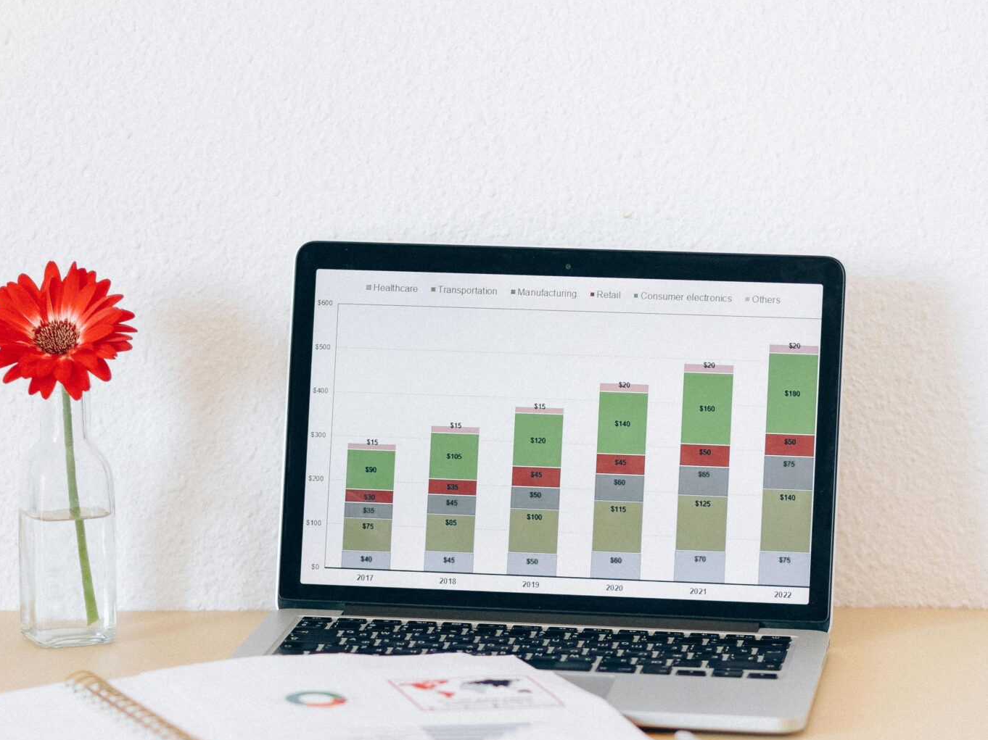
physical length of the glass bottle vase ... 0.15 m.
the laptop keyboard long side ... 0.28 m.
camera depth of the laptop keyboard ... 1.40 m.
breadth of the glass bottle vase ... 0.06 m.
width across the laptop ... 0.32 m.
